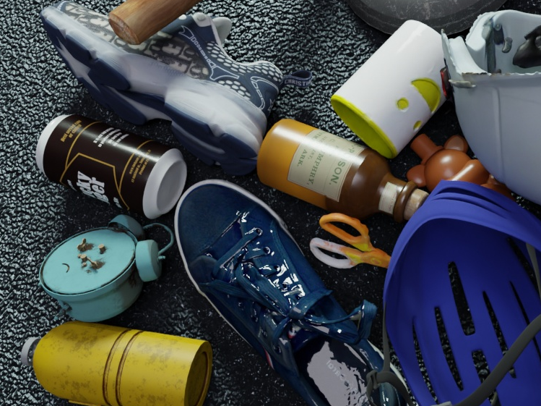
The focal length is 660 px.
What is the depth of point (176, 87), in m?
0.613
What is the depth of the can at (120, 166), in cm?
64.4
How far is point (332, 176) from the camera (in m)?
0.576
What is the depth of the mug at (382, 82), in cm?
62.8
